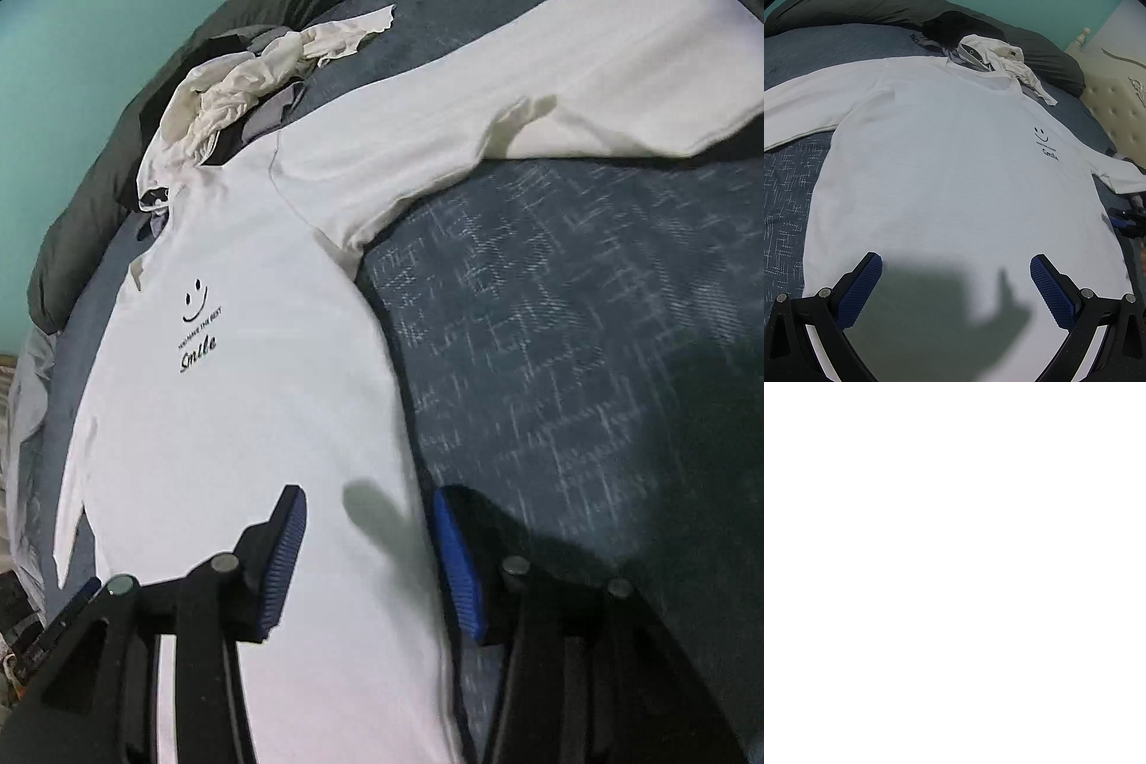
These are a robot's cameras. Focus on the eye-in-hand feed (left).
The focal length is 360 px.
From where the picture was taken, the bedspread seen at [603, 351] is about 0.091 m away.
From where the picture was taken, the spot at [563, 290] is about 0.104 m away.
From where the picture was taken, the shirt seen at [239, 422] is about 0.179 m away.
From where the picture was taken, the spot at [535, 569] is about 0.070 m away.
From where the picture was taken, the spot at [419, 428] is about 0.125 m away.
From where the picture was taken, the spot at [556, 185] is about 0.111 m away.
